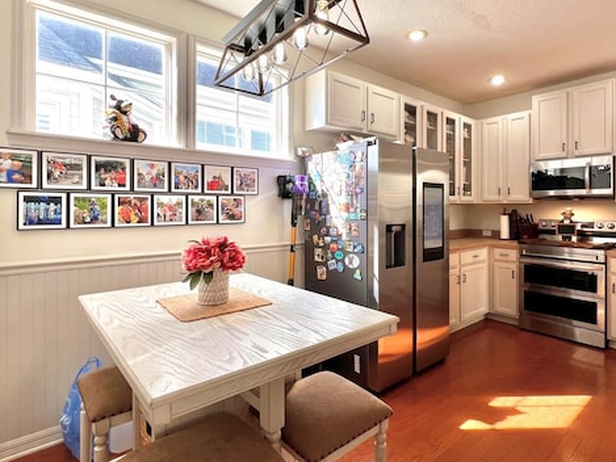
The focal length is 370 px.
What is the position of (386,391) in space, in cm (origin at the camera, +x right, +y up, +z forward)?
(58, -115, 258)

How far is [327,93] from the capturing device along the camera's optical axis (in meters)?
2.94

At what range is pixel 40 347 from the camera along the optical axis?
7.12 ft

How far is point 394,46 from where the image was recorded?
314 cm

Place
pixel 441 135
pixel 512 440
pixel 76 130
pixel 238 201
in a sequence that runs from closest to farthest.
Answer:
pixel 512 440
pixel 76 130
pixel 238 201
pixel 441 135

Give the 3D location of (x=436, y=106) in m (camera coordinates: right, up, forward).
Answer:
(1.46, 1.39, 3.98)

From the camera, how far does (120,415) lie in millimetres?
1518

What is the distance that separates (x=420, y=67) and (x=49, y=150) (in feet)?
10.4

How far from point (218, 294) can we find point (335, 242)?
126cm

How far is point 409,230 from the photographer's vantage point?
8.77ft

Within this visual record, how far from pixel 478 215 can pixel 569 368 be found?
7.64 ft

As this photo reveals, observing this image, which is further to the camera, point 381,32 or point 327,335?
point 381,32

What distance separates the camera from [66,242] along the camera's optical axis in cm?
223

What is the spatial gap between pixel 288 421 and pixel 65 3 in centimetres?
252

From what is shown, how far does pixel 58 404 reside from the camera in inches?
87.8

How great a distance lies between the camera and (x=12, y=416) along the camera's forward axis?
2.11 m

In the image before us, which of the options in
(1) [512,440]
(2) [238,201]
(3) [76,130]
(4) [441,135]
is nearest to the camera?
(1) [512,440]

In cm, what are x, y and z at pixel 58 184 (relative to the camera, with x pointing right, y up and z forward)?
(-137, 26, 218)

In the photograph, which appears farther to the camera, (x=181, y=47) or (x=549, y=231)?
(x=549, y=231)

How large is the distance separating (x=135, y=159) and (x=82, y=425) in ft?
4.88

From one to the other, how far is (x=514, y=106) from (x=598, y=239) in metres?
1.86

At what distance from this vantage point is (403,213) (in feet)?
8.63

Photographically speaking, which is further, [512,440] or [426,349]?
[426,349]
